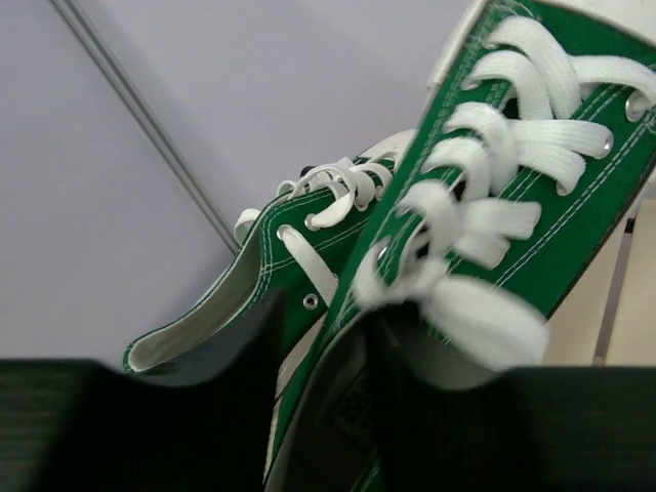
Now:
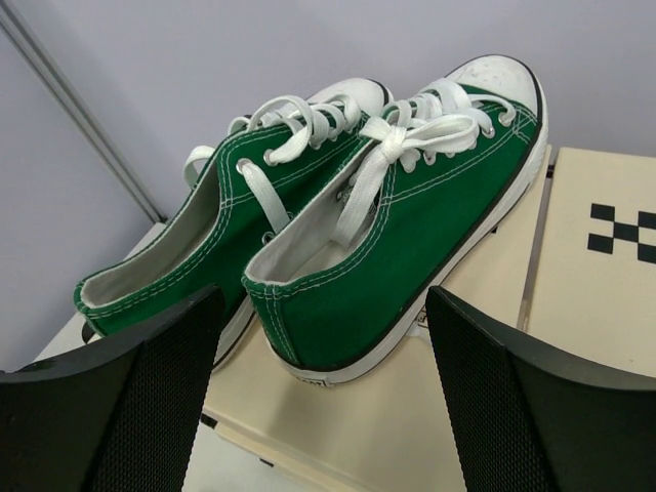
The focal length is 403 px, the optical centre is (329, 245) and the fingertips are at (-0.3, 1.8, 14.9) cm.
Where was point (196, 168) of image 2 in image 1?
[247, 228]
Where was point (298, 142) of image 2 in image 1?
[341, 207]
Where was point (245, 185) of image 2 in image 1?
[285, 250]
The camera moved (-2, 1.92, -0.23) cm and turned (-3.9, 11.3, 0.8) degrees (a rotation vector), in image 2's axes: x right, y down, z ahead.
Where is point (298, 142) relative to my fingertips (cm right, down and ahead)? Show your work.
In image 1: (341, 207)
Lens distortion: small
Without the rotation = (341, 207) rotated by (3.9, -11.3, -0.8) degrees = (260, 179)
Shift in x = 260 − 298 = -38 px
Pixels from centre = 260 − 329 = -69 px
Depth = (focal length × move right − pixels from centre × move ahead) ÷ shift = (403 × (-2) − (-69) × (-0.23)) ÷ (-38) = (-806 − 15.87) ÷ (-38) = -821.87 ÷ (-38) = 21.6 cm
Right of the camera = (x − centre x) × depth ÷ focal length = (298 − 329) × 21.6 ÷ 403 = -1.7 cm
Down from the camera = (y − centre y) × depth ÷ focal length = (142 − 245) × 21.6 ÷ 403 = -5.5 cm
From the fingertips = (right, down, depth) − fingertips = (-1.7, -5.5, 21.6) − (-0.3, 1.8, 14.9) = (-1.4, -7.3, 6.7) cm
Would closing now pinch that exact spot? no
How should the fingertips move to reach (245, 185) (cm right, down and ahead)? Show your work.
In image 1: (285, 250)
Lens distortion: small
Without the rotation = (285, 250) rotated by (3.9, -11.3, -0.8) degrees = (201, 223)
Shift in x = 201 − 245 = -44 px
Pixels from centre = 201 − 329 = -128 px
Depth = (focal length × move right − pixels from centre × move ahead) ÷ shift = (403 × (-2) − (-128) × (-0.23)) ÷ (-44) = (-806 − 29.44) ÷ (-44) = -835.44 ÷ (-44) = 19.0 cm
Right of the camera = (x − centre x) × depth ÷ focal length = (245 − 329) × 19.0 ÷ 403 = -4.0 cm
Down from the camera = (y − centre y) × depth ÷ focal length = (185 − 245) × 19.0 ÷ 403 = -2.8 cm
From the fingertips = (right, down, depth) − fingertips = (-4.0, -2.8, 19.0) − (-0.3, 1.8, 14.9) = (-3.7, -4.6, 4.1) cm
Would closing now pinch that exact spot? no
